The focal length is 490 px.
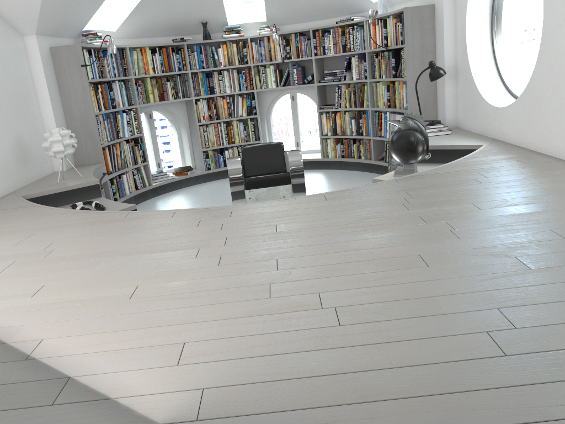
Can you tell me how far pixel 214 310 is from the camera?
1.84 meters

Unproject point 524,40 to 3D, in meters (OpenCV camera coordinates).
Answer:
(12.99, -8.42, 26.19)

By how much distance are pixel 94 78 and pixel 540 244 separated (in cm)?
526

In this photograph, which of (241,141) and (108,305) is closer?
(108,305)

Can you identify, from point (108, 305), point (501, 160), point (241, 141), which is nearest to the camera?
point (108, 305)

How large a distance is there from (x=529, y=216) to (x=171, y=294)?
1.79m

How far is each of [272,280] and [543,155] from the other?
2702 millimetres

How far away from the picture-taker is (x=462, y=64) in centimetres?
519

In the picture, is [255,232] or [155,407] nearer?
[155,407]

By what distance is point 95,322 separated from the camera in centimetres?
186

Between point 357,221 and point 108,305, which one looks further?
point 357,221

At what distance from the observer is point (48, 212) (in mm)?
3659

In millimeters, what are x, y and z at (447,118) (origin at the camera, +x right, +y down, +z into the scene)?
(1861, -882, 5507)

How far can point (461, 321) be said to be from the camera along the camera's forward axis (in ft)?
5.19

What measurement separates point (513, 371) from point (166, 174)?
629 centimetres

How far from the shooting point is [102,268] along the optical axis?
240 centimetres

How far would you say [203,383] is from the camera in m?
1.41

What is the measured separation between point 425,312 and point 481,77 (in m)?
3.96

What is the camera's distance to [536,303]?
64.5 inches

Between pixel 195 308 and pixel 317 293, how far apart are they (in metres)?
0.47

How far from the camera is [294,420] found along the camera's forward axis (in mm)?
1220

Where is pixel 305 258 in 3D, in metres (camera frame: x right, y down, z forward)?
(0.10, 0.28, 2.24)

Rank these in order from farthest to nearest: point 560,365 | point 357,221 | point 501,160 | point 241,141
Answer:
point 241,141
point 501,160
point 357,221
point 560,365
